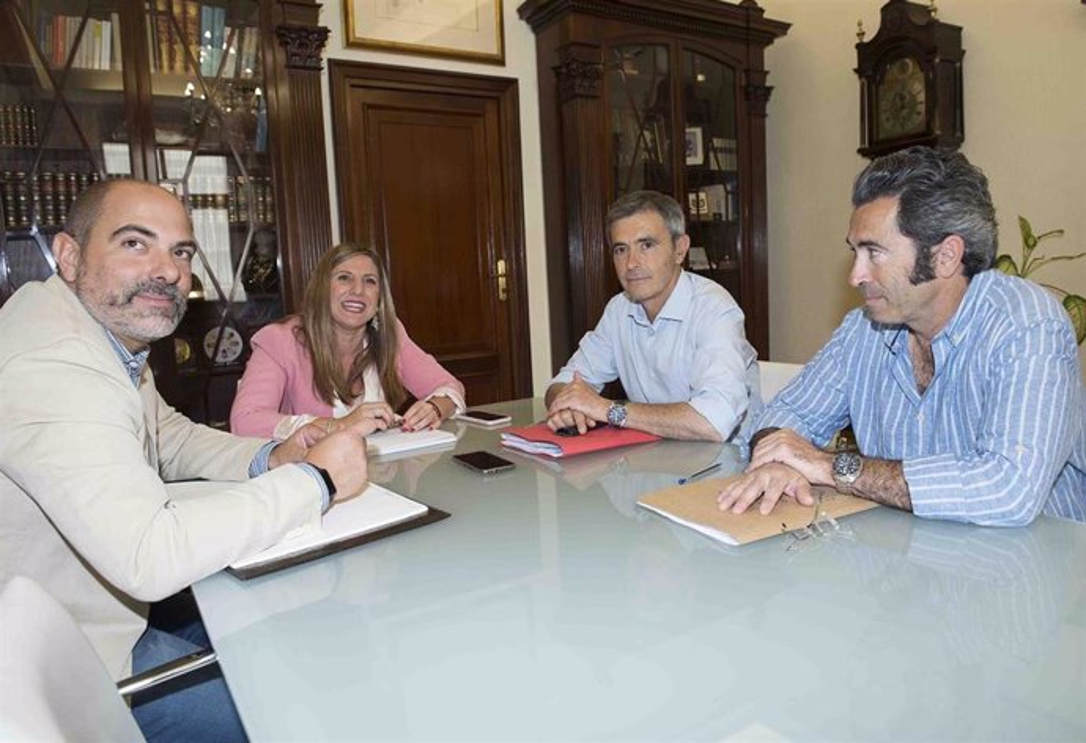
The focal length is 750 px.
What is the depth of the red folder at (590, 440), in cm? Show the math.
Edges: (501, 435), (659, 440)
True size ≈ 34.3 cm
Size in the image = sqrt((659 - 501)^2 + (440 - 435)^2) = 158 px
Depth = focal length * true size / size in the image = 750 * 34.3 / 158 = 162.8 cm
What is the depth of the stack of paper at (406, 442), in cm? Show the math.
Edges: (367, 447), (456, 435)
True size ≈ 20.4 cm
Size in the image = sqrt((456 - 367)^2 + (447 - 435)^2) = 90 px
Depth = focal length * true size / size in the image = 750 * 20.4 / 90 = 170.0 cm
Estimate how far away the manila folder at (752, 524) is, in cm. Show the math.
Edges: (637, 504), (877, 506)
True size ≈ 35.2 cm
Size in the image = sqrt((877 - 637)^2 + (506 - 504)^2) = 240 px
Depth = focal length * true size / size in the image = 750 * 35.2 / 240 = 110.0 cm
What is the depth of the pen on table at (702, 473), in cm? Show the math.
Edges: (679, 484), (721, 463)
True size ≈ 8.6 cm
Size in the image = sqrt((721 - 679)^2 + (484 - 463)^2) = 47 px
Depth = focal length * true size / size in the image = 750 * 8.6 / 47 = 137.2 cm
